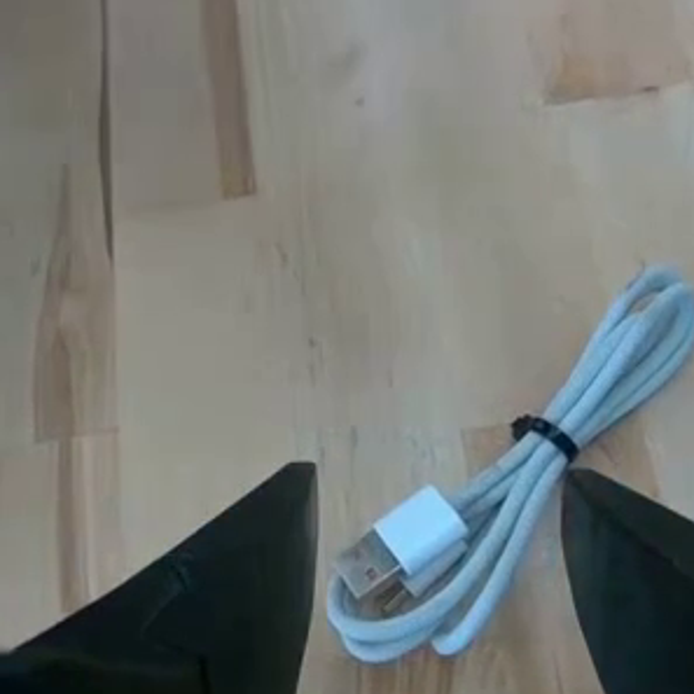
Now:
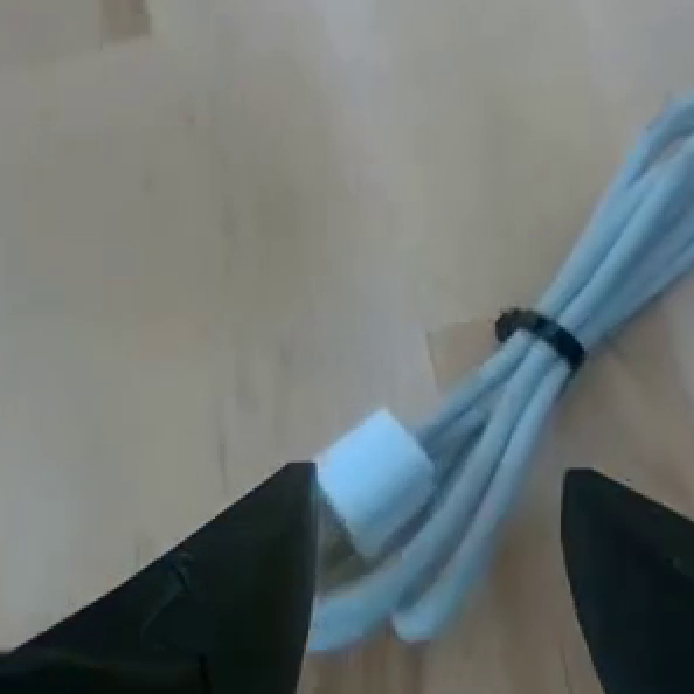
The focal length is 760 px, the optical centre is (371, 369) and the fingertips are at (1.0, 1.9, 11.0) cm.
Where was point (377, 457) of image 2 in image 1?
[423, 520]
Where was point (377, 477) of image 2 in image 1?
[423, 535]
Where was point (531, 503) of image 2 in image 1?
[537, 560]
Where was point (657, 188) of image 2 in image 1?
[632, 331]
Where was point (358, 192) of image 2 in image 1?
[409, 322]
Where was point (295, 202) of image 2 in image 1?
[362, 327]
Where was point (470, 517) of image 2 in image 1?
[492, 568]
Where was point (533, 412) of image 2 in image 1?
[539, 492]
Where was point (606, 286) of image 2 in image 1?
[594, 402]
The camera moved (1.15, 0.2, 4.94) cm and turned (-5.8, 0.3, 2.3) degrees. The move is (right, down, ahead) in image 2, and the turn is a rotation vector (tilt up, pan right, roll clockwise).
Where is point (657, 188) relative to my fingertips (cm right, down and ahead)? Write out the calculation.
Match in image 1: (632, 331)
Lens distortion: small
With the camera's turn undone = (632, 331) rotated by (5.8, -0.3, -2.3) degrees = (627, 243)
Shift in y = 243 - 188 = 55 px
Pixels from centre = 243 - 369 = -126 px
Depth = (focal length * move down - pixels from centre * move ahead) / shift = (760 * 0.2 - (-126) * 4.94) / 55 = (152 - (-622.44)) / 55 = 774.44 / 55 = 14.1 cm
Right of the camera = (x - centre x) * depth / focal length = (657 - 371) * 14.1 / 760 = 5.3 cm
Down from the camera = (y - centre y) * depth / focal length = (188 - 369) * 14.1 / 760 = -3.4 cm
Offset = (right, down, depth) - fingertips = (5.3, -3.4, 14.1) - (1.0, 1.9, 11.0) = (4.3, -5.3, 3.1) cm
Would closing now pinch that exact spot? no
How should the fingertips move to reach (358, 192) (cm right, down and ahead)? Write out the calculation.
Match in image 1: (409, 322)
Lens distortion: small
With the camera's turn undone = (409, 322) rotated by (5.8, -0.3, -2.3) degrees = (402, 243)
Shift in y = 243 - 192 = 51 px
Pixels from centre = 243 - 369 = -126 px
Depth = (focal length * move down - pixels from centre * move ahead) / shift = (760 * 0.2 - (-126) * 4.94) / 51 = (152 - (-622.44)) / 51 = 774.44 / 51 = 15.2 cm
Right of the camera = (x - centre x) * depth / focal length = (358 - 371) * 15.2 / 760 = -0.3 cm
Down from the camera = (y - centre y) * depth / focal length = (192 - 369) * 15.2 / 760 = -3.5 cm
Offset = (right, down, depth) - fingertips = (-0.3, -3.5, 15.2) - (1.0, 1.9, 11.0) = (-1.3, -5.4, 4.2) cm
Would closing now pinch that exact spot? no
